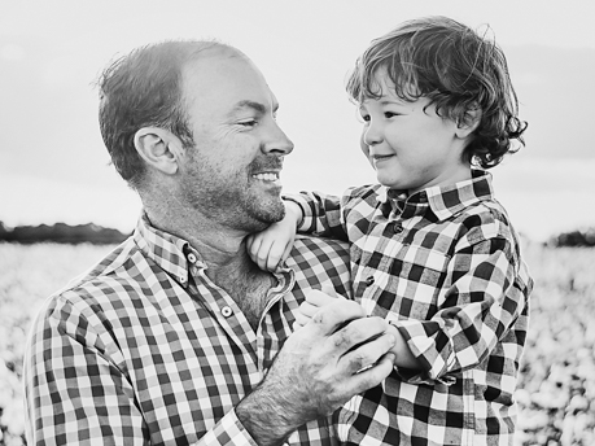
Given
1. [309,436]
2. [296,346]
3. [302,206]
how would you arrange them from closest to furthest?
[296,346] → [309,436] → [302,206]

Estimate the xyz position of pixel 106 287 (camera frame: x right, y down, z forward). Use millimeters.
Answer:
(-462, 156, 2565)

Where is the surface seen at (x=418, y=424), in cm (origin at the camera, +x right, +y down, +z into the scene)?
(29, 49, 257)

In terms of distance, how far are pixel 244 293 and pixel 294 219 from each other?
0.27m

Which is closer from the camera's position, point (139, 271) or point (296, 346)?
point (296, 346)

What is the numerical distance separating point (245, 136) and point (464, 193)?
0.60 metres

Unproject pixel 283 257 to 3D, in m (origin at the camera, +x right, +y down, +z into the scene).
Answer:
(-0.04, 0.09, 2.80)

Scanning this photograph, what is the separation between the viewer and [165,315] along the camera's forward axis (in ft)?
8.39

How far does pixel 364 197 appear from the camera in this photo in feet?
10.1

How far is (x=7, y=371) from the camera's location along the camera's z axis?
7.59m

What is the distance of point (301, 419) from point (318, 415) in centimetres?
4

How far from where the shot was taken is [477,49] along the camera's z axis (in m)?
3.03

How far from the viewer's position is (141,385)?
243 centimetres

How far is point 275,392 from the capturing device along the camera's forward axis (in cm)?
214

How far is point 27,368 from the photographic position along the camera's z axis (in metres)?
2.41

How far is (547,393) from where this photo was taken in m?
7.10

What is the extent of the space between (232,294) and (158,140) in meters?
0.47

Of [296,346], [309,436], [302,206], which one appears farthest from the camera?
[302,206]

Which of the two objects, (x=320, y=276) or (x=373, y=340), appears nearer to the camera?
(x=373, y=340)

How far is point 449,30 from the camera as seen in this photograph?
9.85ft

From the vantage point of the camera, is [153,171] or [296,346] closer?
[296,346]

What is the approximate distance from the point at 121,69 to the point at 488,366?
134 centimetres

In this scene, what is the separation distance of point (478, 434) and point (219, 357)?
26.5 inches
